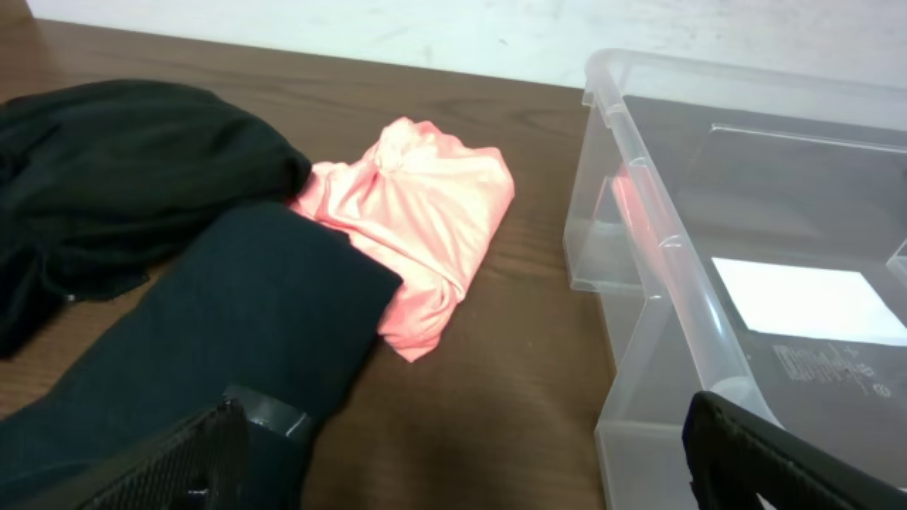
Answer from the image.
[request] how far left-right is the dark folded garment at 213,340 relative to the hand
Report lengths in centimetres. Use a full sentence.
[reply] Measured sideways from the fingers, the position of the dark folded garment at 213,340 is 11.5 centimetres to the left.
[request] Along the viewing direction, how far away is the dark folded garment at 213,340, in centimetres? Use a full sentence.
[reply] The camera sees the dark folded garment at 213,340 at a depth of 21.8 centimetres.
